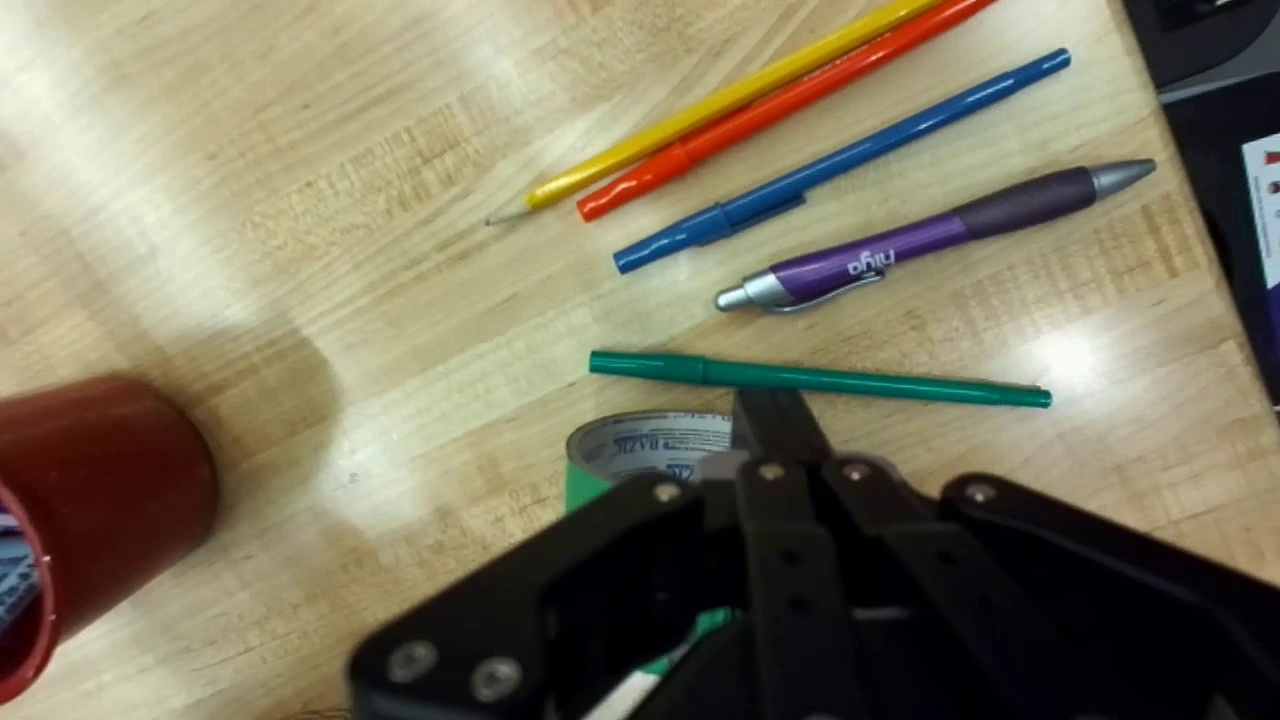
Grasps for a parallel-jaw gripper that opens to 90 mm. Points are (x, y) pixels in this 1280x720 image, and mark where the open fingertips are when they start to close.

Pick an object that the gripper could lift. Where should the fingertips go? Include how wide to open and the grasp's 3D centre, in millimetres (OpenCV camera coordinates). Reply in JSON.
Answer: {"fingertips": [[798, 143], [826, 217]], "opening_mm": 26, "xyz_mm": [56, -59, 240]}

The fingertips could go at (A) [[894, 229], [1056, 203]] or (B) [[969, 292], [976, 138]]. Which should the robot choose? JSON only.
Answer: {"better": "B", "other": "too_narrow"}

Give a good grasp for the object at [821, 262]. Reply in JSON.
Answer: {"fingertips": [[901, 186], [935, 286]]}

